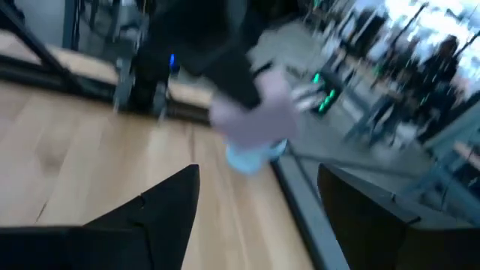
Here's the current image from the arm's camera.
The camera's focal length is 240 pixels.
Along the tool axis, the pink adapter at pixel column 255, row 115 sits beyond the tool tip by 2.7 cm.
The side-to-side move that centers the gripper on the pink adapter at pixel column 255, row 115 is 0.2 cm left.
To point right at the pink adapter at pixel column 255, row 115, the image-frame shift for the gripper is up.
